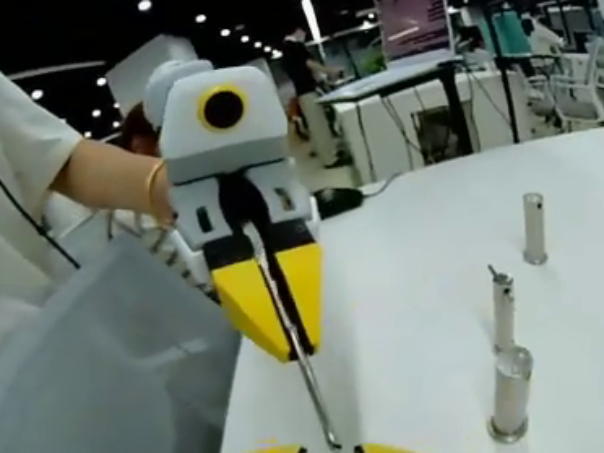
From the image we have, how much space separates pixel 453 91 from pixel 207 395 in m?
0.858

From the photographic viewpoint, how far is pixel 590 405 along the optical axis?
13.2cm

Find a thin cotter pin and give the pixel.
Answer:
(307, 369)

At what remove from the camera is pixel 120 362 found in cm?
25.4

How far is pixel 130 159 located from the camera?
32.2 cm

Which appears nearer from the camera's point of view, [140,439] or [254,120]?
[254,120]

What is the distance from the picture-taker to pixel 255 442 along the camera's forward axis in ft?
0.696

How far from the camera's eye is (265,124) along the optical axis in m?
0.198

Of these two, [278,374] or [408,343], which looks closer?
[408,343]

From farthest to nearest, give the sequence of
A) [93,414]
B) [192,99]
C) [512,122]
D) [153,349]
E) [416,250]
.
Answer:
[512,122]
[416,250]
[153,349]
[93,414]
[192,99]

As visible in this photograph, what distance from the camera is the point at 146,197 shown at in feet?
0.952

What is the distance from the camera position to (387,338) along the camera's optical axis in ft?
0.856

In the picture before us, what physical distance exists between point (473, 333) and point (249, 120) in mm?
215

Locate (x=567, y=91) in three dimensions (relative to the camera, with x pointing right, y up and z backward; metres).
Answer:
(1.690, 1.007, -1.653)

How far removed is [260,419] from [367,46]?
5.374 m

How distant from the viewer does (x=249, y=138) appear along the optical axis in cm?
19.9

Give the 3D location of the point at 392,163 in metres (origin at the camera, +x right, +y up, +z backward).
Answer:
(0.553, 0.410, -2.090)

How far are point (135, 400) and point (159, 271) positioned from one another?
14.6 centimetres
